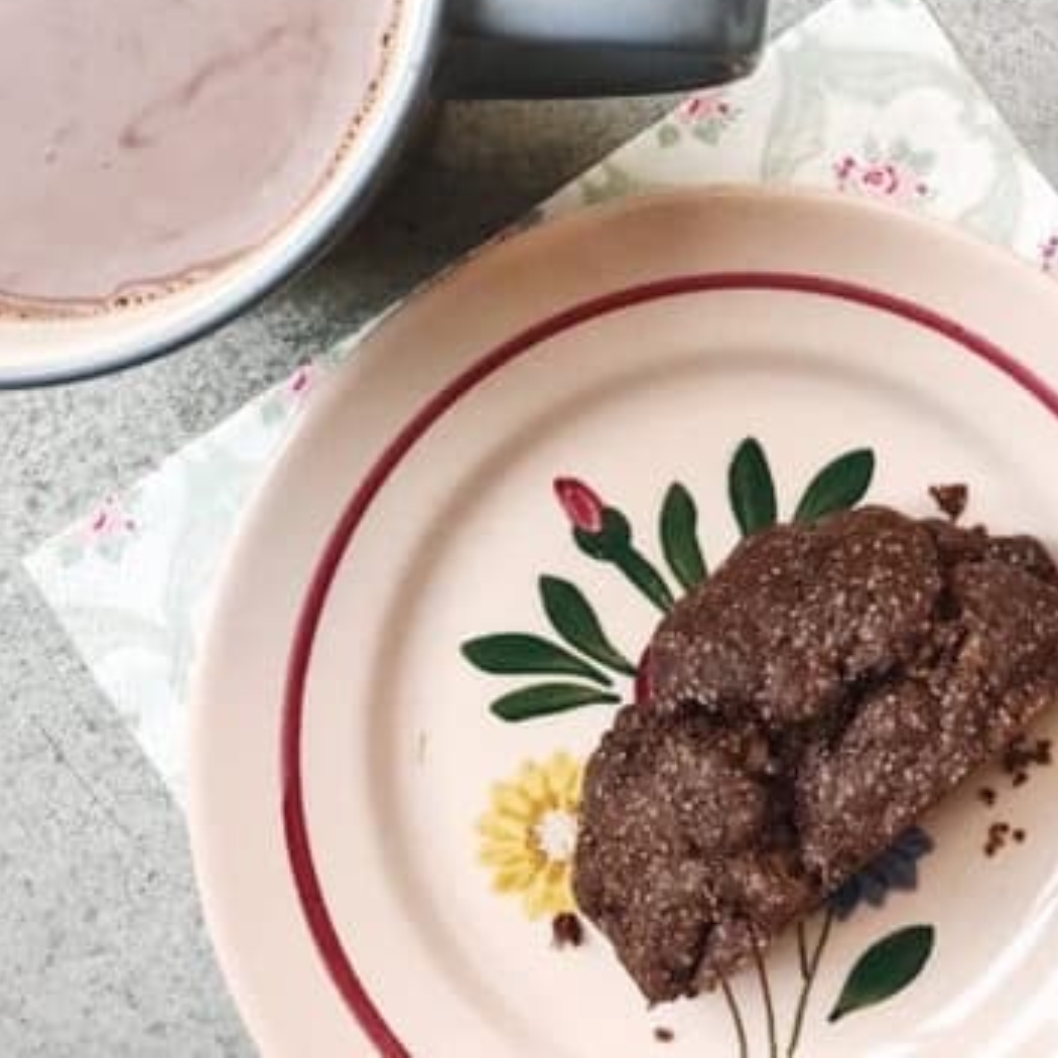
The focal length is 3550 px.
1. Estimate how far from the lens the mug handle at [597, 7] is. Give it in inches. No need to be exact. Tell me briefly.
Looks like 18 in.
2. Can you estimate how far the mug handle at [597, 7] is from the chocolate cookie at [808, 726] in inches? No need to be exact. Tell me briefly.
Close to 5 in.
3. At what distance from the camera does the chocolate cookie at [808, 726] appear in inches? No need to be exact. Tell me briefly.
Around 20 in.
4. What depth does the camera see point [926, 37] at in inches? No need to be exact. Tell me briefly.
Roughly 21 in from the viewpoint.
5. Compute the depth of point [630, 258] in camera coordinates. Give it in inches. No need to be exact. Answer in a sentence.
It's about 21 in away.
